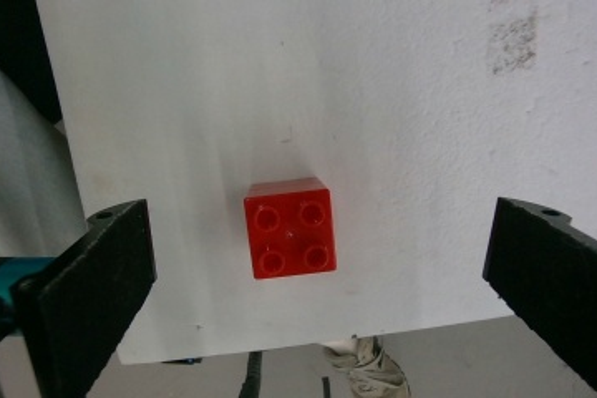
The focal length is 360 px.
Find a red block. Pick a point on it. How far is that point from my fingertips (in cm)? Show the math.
Where the fingertips would meet: pixel (308, 219), depth ~ 11.2 cm
Red block: pixel (286, 204), depth ~ 12.9 cm
Forward = object depth - fingertip depth = 12.9 - 11.2 = 1.7 cm
Right of the fingertips ~ -0.7 cm
Down from the fingertips ~ -0.4 cm
Straight-line distance = sqrt(forward**2 + right**2 + down**2) = sqrt(1.7**2 + (-0.7)**2 + (-0.4)**2) = 1.9 cm
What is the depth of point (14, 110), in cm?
25.2
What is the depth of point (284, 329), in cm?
17.9
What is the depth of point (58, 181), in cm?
26.2
